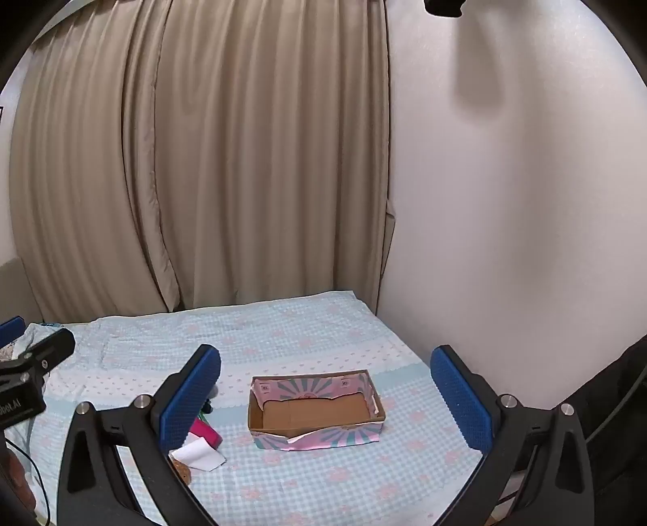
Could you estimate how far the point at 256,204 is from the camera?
1.026 meters

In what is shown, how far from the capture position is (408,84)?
77.4 cm

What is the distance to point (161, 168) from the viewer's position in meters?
0.808

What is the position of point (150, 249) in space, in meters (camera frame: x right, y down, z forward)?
(-0.736, -0.111, 0.883)

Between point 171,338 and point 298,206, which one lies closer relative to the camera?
point 171,338

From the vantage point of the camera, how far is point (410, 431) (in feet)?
1.834

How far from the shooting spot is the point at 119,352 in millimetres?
731

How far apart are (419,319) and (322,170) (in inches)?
31.56

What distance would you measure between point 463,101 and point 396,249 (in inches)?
29.67

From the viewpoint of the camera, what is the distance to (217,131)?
81.4 cm

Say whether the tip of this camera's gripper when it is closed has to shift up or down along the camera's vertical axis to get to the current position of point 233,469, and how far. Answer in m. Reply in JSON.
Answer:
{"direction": "down", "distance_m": 0.438}

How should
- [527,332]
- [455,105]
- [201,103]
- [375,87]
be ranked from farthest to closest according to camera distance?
[375,87] → [201,103] → [455,105] → [527,332]

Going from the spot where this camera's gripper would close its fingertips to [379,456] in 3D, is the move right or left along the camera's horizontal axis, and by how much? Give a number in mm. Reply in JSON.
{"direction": "right", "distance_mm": 142}

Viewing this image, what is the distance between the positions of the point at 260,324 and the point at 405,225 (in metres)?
0.763

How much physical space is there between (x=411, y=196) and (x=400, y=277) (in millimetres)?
402

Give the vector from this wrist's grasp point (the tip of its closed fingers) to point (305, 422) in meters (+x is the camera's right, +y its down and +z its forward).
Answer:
(-0.046, 0.365, 0.465)

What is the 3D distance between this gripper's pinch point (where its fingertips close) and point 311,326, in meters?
0.888

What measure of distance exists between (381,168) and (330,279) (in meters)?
0.612

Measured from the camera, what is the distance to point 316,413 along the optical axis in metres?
0.626

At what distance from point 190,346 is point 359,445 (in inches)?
27.72

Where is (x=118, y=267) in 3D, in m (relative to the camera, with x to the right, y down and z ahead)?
(-0.924, -0.035, 0.853)

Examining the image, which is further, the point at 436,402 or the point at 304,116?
the point at 304,116

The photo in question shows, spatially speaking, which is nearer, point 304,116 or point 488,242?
point 488,242

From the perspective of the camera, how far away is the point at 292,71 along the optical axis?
0.737 meters

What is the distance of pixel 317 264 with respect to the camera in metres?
1.250

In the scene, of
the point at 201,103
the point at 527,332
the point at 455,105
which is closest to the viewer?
the point at 527,332

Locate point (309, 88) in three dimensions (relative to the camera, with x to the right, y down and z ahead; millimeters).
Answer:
(-51, -774, 827)
